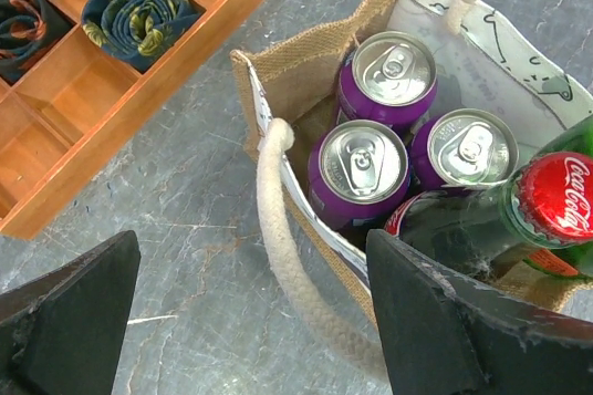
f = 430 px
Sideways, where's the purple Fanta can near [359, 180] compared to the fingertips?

right 6.5 centimetres

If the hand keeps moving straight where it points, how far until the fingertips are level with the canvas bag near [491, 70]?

roughly 14.3 centimetres

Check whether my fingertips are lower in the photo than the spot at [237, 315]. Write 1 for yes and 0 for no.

0

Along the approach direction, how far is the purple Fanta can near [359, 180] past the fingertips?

roughly 8.6 centimetres

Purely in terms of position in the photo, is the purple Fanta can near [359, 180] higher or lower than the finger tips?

higher

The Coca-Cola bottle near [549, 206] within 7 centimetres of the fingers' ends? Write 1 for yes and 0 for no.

0

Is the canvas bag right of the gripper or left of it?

right

